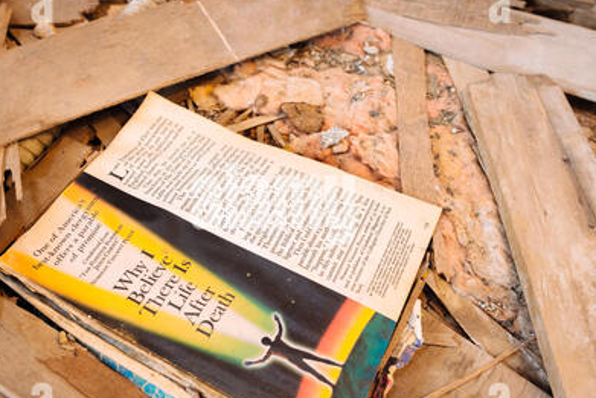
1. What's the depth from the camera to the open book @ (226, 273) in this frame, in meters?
It's roughly 0.293 m from the lens.
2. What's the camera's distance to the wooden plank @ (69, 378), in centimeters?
Around 26.4 cm.
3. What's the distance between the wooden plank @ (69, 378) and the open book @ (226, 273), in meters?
Around 0.093 m.
